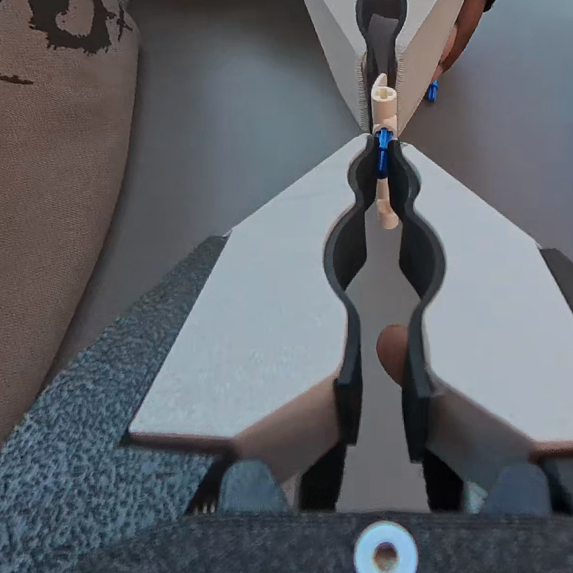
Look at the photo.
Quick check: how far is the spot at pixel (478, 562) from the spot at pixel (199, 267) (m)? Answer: 0.061
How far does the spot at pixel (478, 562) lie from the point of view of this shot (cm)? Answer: 5.2
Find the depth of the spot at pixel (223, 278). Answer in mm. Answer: 92
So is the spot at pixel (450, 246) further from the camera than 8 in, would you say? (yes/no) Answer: no
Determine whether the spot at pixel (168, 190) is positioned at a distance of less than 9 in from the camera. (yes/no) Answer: no
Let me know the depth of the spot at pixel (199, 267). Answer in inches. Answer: 3.7
